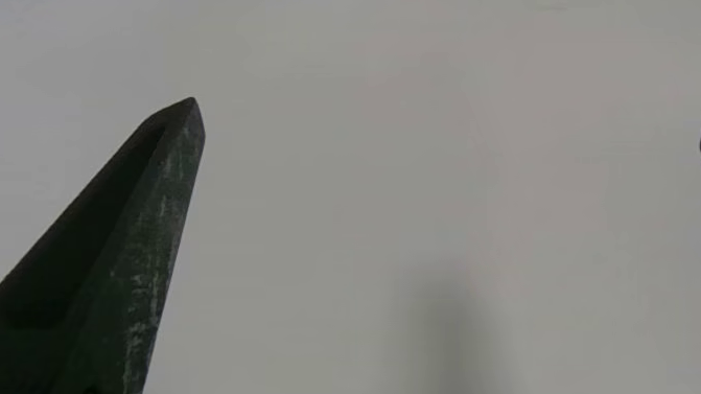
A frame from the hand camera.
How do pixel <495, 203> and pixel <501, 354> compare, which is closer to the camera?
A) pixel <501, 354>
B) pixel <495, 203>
A

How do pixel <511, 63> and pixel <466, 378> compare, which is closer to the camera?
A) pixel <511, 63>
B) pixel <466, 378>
B

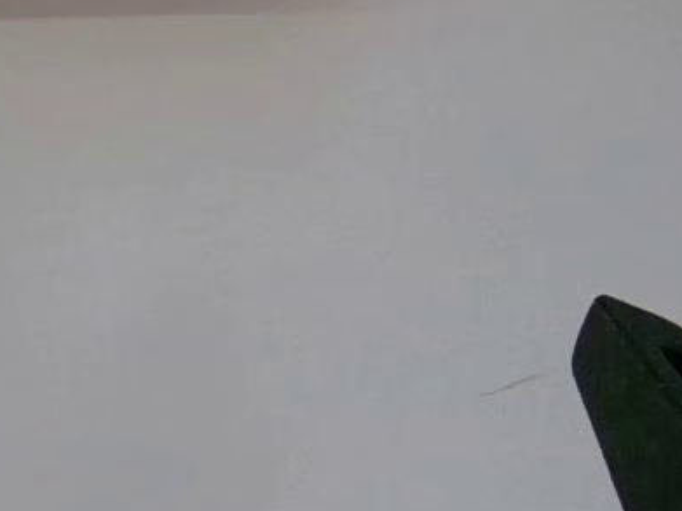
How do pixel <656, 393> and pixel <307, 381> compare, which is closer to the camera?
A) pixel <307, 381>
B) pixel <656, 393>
B

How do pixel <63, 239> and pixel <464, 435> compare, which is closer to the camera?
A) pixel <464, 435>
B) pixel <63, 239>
A

